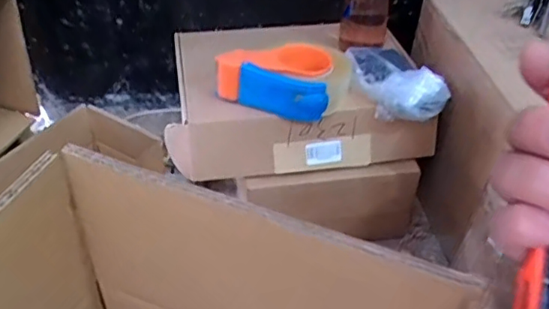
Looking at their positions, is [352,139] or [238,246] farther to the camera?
[352,139]

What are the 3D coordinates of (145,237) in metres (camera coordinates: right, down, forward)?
(-0.065, 0.042, 0.280)

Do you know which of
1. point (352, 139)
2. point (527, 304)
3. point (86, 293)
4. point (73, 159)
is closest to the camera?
point (527, 304)

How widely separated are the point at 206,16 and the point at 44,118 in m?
0.343

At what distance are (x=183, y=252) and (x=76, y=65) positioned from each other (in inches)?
29.59

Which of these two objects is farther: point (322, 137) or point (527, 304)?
point (322, 137)

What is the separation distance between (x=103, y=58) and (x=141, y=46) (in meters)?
0.069

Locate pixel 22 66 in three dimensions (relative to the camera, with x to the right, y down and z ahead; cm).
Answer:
(-32.7, -11.4, 71.9)

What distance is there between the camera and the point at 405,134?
787mm

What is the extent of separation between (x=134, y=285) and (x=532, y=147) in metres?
0.219

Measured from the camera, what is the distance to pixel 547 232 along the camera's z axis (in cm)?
22.0

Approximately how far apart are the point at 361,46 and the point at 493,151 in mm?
277

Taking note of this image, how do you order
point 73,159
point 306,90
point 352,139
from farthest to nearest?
1. point 352,139
2. point 306,90
3. point 73,159

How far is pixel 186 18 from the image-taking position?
3.028ft

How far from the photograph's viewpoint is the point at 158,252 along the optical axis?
28.4 centimetres

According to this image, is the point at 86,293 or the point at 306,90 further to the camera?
the point at 306,90

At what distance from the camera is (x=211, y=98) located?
769mm

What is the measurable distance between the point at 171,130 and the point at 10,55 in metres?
0.223

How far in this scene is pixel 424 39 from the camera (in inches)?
35.91

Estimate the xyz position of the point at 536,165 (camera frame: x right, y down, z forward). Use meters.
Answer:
(0.106, 0.004, 0.224)

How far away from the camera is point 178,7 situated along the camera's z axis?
0.908 meters

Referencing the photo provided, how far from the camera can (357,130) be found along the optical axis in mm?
782

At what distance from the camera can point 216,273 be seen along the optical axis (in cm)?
27.7
